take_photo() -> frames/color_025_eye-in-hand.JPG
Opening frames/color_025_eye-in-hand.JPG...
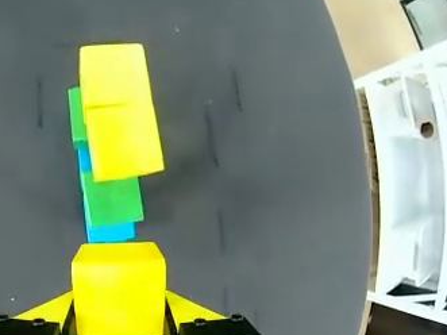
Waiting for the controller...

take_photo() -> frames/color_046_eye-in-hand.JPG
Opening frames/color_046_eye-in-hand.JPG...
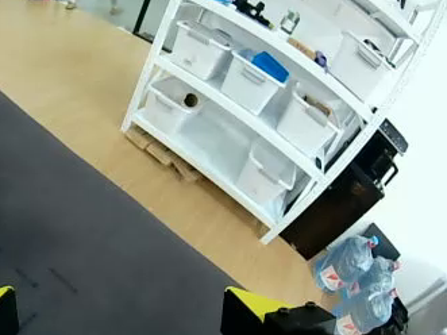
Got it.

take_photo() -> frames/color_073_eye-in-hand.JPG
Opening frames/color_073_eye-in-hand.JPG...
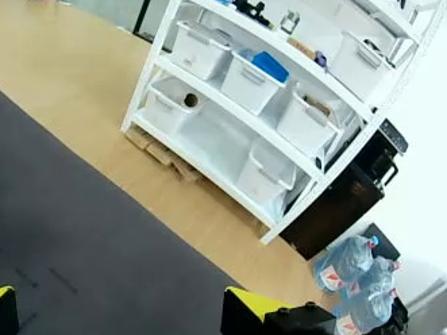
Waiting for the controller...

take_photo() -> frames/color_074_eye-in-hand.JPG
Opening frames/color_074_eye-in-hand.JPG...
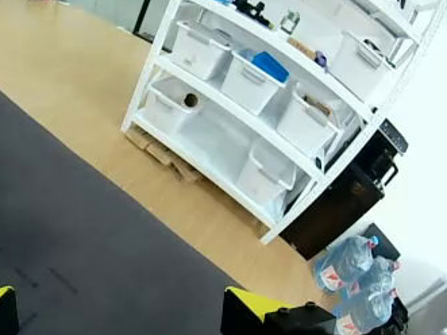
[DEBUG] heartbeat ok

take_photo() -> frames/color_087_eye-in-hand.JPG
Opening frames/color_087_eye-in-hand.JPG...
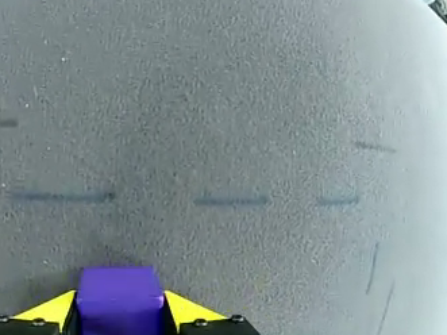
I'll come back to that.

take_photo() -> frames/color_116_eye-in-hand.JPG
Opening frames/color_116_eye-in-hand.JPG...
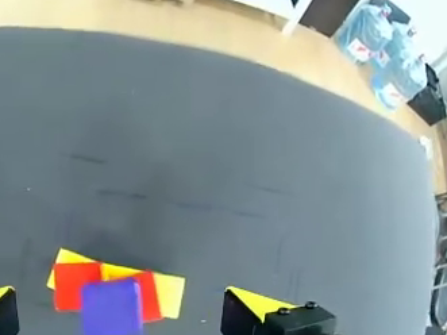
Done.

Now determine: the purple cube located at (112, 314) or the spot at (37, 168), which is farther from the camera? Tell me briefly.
The more distant is the spot at (37, 168).
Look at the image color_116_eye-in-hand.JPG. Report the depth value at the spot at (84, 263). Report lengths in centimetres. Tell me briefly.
Somewhere near 15.4 cm.
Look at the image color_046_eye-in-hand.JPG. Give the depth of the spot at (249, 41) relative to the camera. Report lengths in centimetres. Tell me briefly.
Roughly 158.7 cm.
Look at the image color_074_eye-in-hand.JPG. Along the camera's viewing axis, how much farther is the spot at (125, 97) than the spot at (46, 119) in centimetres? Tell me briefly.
About 54.2 cm further away.
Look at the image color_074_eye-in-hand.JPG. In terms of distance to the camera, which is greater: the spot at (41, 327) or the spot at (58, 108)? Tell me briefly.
The spot at (58, 108).
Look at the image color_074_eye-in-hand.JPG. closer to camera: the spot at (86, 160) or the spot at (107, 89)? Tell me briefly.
The spot at (86, 160).
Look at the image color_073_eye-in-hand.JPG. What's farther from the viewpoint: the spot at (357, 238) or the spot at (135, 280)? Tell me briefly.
The spot at (357, 238) is the farther one.
